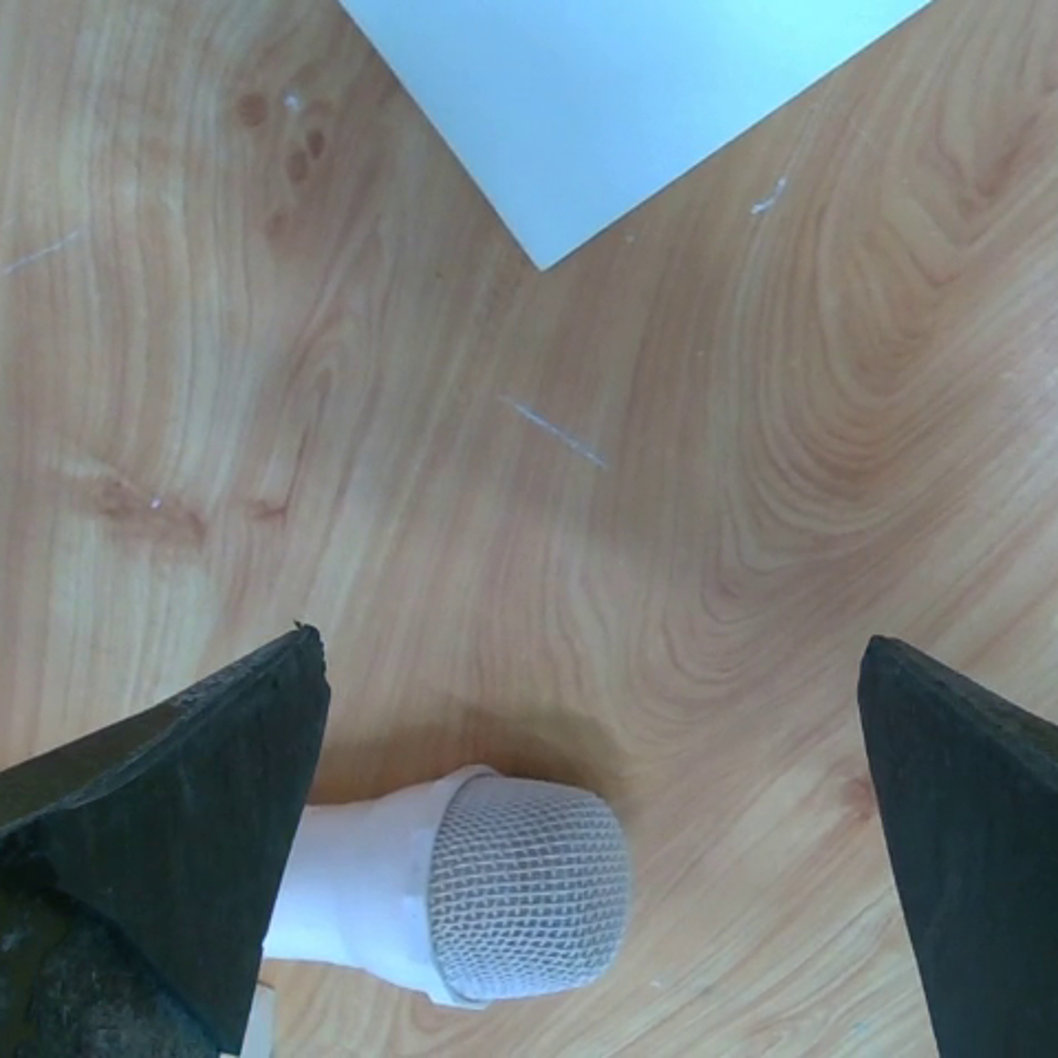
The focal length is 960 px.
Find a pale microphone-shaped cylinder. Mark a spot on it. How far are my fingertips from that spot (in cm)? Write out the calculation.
Where the fingertips would meet: at (592, 650), depth ≈ 14.9 cm
Pale microphone-shaped cylinder: at (457, 880), depth ≈ 18.8 cm
Ahead = object depth − fingertip depth = 18.8 − 14.9 = 3.9 cm
Right of the fingertips ≈ -2.7 cm
Down from the fingertips ≈ 5.0 cm
Distance = √(ahead² + right² + down²) = √(3.9² + (-2.7)² + 5.0²) = 6.9 cm
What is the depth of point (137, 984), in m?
0.089
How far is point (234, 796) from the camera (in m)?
0.112
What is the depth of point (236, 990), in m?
0.115
